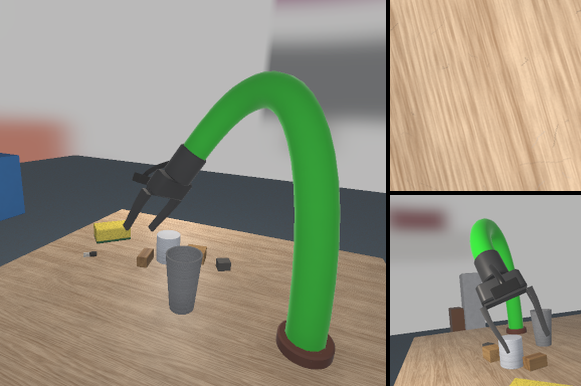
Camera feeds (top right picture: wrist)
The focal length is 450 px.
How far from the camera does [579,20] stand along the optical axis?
6.92 inches

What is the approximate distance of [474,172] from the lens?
18.3cm

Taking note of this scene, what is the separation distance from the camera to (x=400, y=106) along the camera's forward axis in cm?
19.1

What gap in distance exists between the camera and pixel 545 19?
0.586ft
